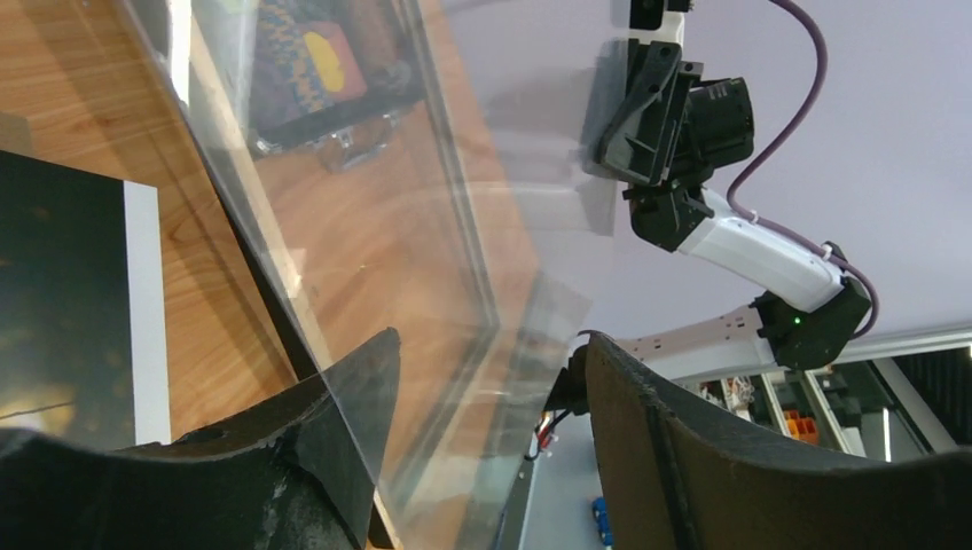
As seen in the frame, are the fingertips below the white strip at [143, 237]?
yes
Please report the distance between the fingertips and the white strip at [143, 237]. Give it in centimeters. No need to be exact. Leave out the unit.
21
